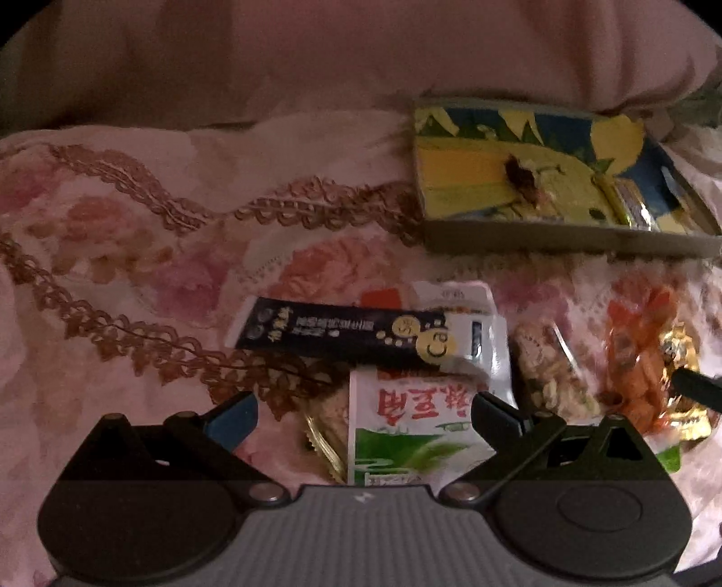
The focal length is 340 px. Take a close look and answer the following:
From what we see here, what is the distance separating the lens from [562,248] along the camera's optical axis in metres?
0.25

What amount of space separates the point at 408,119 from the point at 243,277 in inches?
10.99

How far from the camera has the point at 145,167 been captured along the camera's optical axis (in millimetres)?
302

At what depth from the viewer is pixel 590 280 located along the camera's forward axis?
23.6 cm

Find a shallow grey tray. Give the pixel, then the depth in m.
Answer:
(564, 235), 0.233 m

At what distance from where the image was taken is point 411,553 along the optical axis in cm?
4.0

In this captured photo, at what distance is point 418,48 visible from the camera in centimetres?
41.4

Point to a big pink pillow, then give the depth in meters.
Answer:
(361, 59), 0.443 meters

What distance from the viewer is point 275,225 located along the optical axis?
11.30 inches

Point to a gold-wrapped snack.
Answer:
[682,407]

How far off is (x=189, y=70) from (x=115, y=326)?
519 mm

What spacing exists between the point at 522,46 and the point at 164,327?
0.62 m

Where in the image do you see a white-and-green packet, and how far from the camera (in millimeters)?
(406, 420), 172 millimeters

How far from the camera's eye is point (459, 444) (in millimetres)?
162

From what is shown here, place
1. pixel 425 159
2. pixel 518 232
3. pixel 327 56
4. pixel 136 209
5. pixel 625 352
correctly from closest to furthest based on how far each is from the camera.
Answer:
1. pixel 625 352
2. pixel 518 232
3. pixel 136 209
4. pixel 425 159
5. pixel 327 56

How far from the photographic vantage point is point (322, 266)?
275mm

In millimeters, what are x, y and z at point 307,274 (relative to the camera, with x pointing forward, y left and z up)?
(272, 48, 32)

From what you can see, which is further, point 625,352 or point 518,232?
point 518,232

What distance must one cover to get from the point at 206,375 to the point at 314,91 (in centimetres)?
49.0

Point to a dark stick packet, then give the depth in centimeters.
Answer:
(343, 332), 19.8 centimeters

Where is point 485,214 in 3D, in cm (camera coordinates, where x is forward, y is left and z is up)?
(28.2, -10.9, 9.0)

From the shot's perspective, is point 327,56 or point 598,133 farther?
point 327,56
